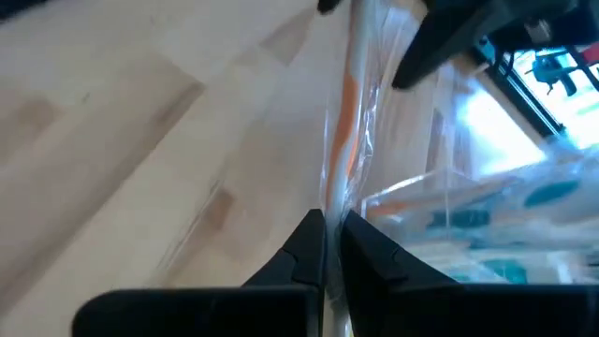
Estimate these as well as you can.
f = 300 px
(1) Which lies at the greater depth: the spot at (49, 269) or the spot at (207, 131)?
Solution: the spot at (207, 131)
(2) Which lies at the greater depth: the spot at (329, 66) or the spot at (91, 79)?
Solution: the spot at (329, 66)
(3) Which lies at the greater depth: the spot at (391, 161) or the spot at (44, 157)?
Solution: the spot at (391, 161)
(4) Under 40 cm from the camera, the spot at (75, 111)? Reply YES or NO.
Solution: YES
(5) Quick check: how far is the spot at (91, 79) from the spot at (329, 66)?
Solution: about 19.5 cm
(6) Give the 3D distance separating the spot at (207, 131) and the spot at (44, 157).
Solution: about 8.2 cm
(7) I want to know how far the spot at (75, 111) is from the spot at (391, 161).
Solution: about 24.7 cm
